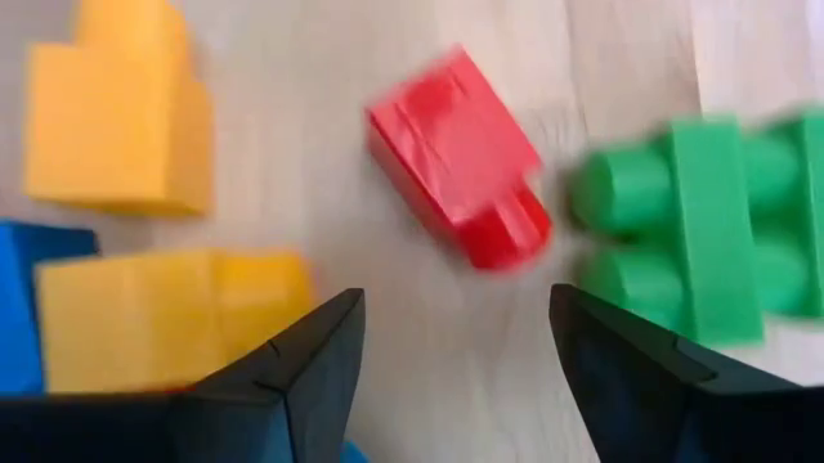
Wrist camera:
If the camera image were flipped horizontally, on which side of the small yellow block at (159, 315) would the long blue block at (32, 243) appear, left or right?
right
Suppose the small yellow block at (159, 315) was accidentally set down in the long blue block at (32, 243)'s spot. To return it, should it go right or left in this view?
right
